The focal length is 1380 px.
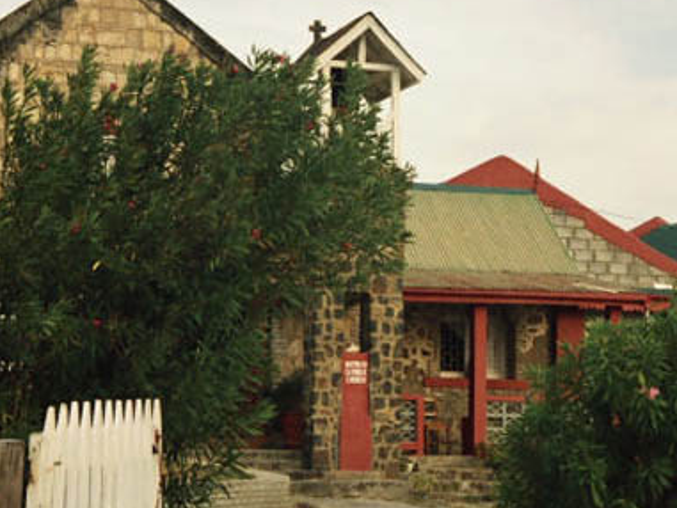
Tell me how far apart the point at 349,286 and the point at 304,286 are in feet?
2.06

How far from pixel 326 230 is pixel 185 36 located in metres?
9.52

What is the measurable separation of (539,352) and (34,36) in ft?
41.5

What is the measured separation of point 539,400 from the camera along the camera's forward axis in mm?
12584

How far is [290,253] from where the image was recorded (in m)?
10.0

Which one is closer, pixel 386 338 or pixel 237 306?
pixel 237 306

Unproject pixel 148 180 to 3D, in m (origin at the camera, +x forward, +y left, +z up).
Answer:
(9.56, 1.32, 0.51)

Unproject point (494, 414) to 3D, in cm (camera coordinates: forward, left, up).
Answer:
(2569, -291, -300)

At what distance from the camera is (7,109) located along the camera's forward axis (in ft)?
30.4

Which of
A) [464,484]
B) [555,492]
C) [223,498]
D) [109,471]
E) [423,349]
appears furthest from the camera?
[423,349]

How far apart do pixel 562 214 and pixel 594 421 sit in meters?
17.5

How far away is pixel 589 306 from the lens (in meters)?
25.7

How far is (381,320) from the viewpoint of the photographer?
22235mm

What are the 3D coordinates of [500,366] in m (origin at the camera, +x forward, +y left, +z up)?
(26.98, -3.16, -2.21)

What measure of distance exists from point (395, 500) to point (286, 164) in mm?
11122

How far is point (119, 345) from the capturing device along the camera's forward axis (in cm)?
943

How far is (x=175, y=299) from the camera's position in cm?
953

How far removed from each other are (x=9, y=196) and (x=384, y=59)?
15.1 metres

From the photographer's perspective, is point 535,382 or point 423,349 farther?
point 423,349

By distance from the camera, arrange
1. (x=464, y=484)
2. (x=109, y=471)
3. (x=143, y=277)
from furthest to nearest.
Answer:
1. (x=464, y=484)
2. (x=143, y=277)
3. (x=109, y=471)

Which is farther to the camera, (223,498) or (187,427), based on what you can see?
(223,498)

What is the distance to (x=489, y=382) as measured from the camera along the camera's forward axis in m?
26.0

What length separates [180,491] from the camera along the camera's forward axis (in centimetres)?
979
